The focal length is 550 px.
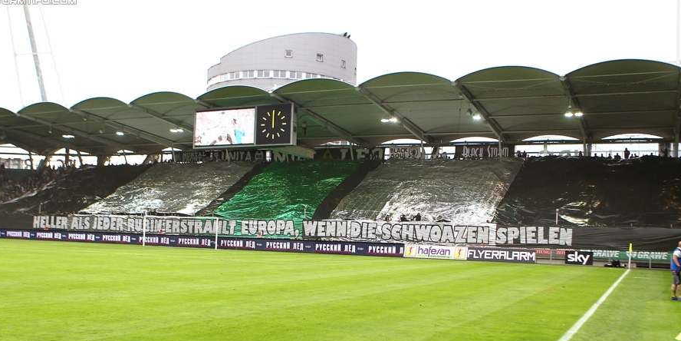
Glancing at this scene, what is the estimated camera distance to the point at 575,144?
1796 inches

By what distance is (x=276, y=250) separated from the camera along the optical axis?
114 feet

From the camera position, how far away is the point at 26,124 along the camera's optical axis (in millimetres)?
51611

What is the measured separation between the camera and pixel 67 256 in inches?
832

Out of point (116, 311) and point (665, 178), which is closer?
point (116, 311)

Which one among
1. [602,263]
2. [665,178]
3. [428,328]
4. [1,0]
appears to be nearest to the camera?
[428,328]

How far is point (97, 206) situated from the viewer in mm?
48711

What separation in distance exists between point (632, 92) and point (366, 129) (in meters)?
21.3

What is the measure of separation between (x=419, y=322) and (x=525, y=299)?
472 centimetres

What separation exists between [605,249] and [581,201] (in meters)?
8.66

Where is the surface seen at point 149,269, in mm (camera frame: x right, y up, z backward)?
(-5851, -3050, -16923)

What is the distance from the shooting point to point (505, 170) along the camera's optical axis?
141 ft

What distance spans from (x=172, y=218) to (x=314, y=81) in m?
15.2

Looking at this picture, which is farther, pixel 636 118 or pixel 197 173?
pixel 197 173

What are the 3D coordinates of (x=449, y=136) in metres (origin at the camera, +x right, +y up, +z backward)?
(9.60, 3.02, -48.65)

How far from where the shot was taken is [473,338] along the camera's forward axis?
7.79 meters

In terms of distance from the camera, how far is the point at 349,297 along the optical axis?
11860 millimetres

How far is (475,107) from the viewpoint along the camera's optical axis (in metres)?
37.5

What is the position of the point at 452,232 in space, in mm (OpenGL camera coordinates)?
(6814, -3770, -33529)

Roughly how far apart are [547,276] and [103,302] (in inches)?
616

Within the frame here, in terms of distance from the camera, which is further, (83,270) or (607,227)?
(607,227)

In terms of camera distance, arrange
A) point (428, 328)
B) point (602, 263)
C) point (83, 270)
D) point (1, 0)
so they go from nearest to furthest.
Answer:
point (428, 328)
point (83, 270)
point (602, 263)
point (1, 0)

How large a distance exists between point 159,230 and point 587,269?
97.5 feet
